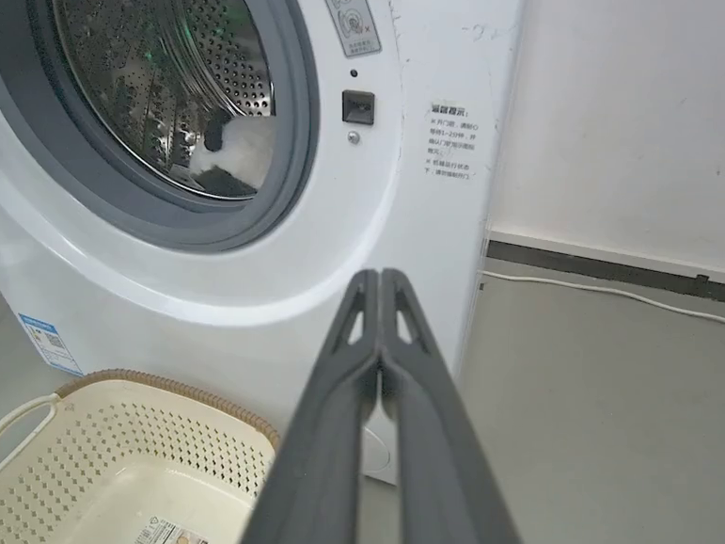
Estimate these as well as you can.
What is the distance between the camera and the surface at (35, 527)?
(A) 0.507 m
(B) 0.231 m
A

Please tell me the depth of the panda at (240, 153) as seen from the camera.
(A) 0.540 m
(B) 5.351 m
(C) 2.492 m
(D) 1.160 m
A

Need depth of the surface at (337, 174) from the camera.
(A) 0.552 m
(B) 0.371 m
B

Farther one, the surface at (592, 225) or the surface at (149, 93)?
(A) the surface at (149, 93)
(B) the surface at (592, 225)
B

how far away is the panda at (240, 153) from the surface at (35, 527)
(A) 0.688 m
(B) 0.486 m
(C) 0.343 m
B

